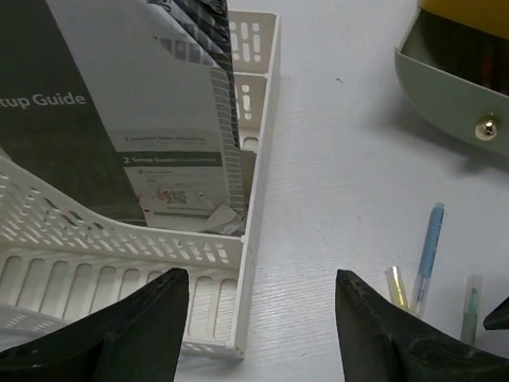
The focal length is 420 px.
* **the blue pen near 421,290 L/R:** right
